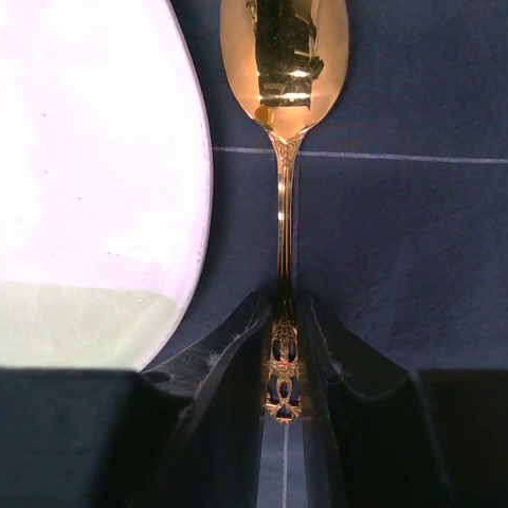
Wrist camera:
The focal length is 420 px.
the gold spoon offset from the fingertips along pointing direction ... 3.4 centimeters
